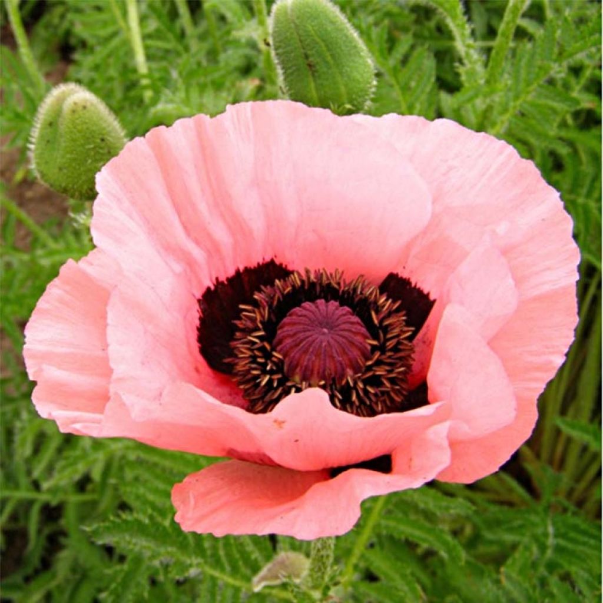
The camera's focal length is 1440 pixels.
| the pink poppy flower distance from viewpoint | 336 mm |
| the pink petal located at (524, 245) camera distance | 317 mm |
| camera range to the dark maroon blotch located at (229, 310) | 354 mm |
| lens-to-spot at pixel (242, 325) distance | 351 mm |
